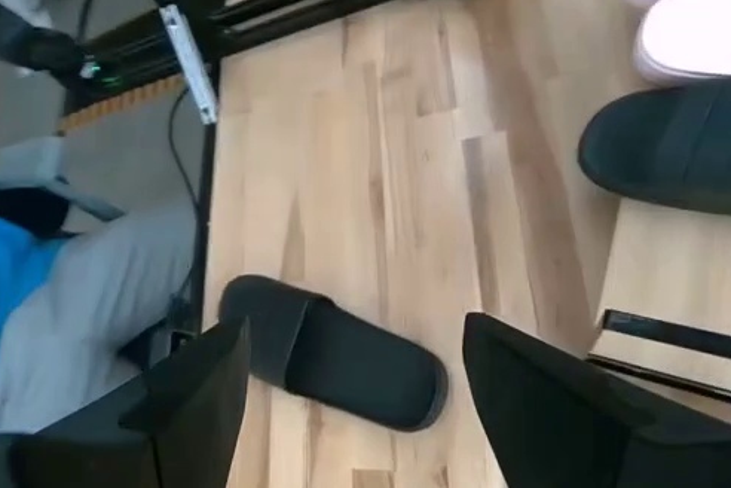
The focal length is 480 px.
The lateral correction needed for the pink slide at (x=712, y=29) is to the right.
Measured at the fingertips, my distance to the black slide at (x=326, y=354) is 0.363 m.
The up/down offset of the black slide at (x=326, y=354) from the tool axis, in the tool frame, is 0.200 m down.
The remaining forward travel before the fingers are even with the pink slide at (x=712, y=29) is 0.310 m.
